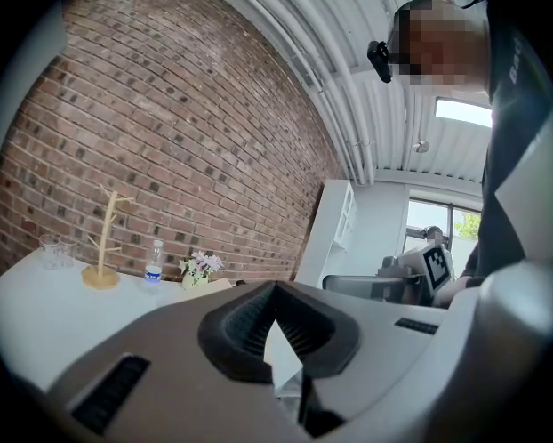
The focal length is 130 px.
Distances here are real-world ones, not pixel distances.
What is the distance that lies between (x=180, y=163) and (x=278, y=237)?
2.774 ft

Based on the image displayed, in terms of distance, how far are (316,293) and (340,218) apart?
131.2cm

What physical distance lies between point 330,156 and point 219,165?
148.4 cm

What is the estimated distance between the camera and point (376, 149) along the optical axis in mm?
1726

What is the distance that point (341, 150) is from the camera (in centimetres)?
166.8

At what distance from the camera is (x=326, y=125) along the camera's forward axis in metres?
1.359

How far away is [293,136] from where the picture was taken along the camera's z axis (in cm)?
99.3

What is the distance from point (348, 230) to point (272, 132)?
1.563 meters

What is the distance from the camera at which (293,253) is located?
4.375 ft

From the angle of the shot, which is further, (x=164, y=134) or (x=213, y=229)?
(x=213, y=229)

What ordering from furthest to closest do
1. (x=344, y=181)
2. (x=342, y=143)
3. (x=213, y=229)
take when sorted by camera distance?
1. (x=342, y=143)
2. (x=344, y=181)
3. (x=213, y=229)

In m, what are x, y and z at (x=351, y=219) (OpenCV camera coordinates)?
(1.042, -0.027, 1.728)

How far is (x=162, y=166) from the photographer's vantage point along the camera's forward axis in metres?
0.434

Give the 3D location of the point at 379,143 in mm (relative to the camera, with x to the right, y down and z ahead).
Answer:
(1581, -1181, 1588)

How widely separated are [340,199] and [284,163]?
2.302 feet

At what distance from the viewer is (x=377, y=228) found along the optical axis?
1.942 metres

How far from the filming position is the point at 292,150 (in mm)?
1018

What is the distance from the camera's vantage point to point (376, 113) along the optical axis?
115.8cm

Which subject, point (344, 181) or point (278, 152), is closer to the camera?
point (278, 152)

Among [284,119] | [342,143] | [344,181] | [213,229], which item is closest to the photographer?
[213,229]

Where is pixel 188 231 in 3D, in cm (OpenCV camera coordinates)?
(-42.3, 5.2, 58.0)

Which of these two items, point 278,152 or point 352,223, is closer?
point 278,152

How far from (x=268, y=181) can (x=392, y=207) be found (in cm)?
225.7
